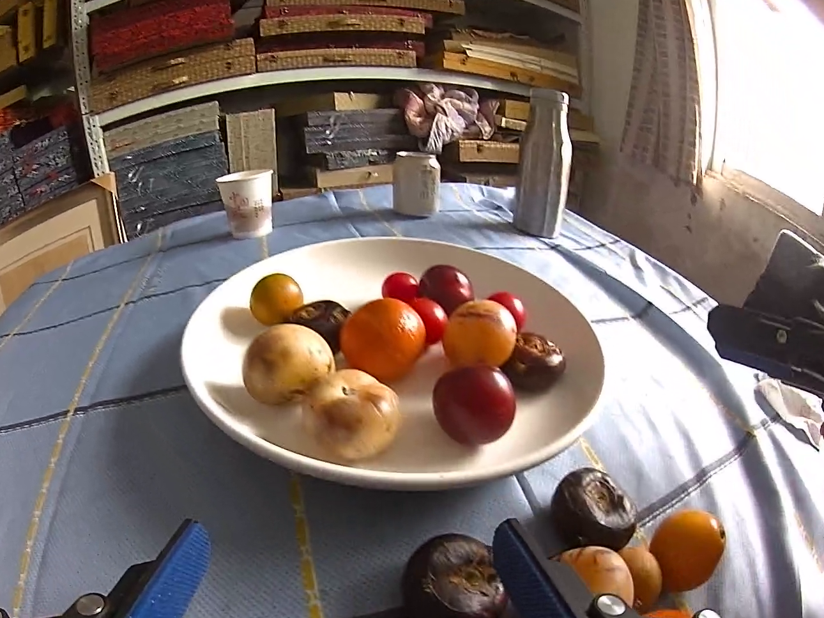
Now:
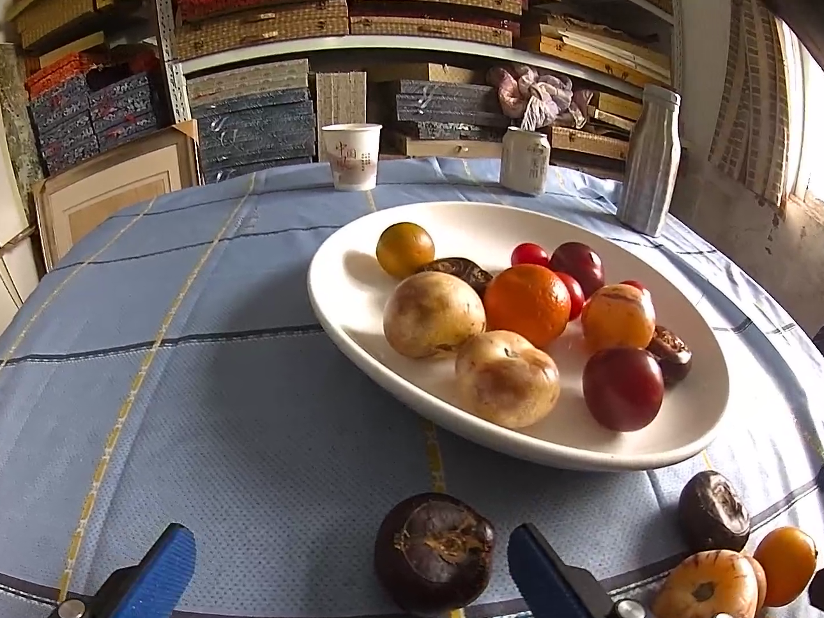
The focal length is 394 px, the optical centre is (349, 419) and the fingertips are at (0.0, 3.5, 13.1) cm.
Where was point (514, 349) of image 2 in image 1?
[353, 386]
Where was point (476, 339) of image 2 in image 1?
[319, 381]
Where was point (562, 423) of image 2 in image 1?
[415, 446]
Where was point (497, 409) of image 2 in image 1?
[335, 446]
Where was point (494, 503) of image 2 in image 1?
[351, 530]
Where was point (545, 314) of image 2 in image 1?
[393, 346]
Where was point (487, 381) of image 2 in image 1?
[323, 421]
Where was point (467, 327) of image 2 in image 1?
[311, 372]
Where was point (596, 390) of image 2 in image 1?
[444, 410]
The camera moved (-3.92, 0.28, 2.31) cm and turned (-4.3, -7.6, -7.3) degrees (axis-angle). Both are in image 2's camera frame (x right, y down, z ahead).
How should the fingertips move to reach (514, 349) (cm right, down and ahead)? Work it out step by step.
Match in image 1: (353, 386)
Lens distortion: too large to triangulate
Depth by eye ~ 14.6 cm
Right of the camera ~ 6.6 cm
Down from the camera ~ -2.8 cm
Offset = (right, down, depth) - fingertips = (6.6, -2.8, 14.6) - (0.0, 3.5, 13.1) = (6.6, -6.3, 1.5) cm
Would the fingertips close on that exact spot? no
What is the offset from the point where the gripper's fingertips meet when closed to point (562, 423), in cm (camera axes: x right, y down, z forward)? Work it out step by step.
Match in image 1: (415, 446)
Lens distortion: too large to triangulate
Depth by eye ~ 15.7 cm
Right of the camera ~ 9.5 cm
Down from the camera ~ 0.2 cm
Offset = (right, down, depth) - fingertips = (9.5, 0.2, 15.7) - (0.0, 3.5, 13.1) = (9.5, -3.3, 2.6) cm
Would the fingertips close on that exact spot? no
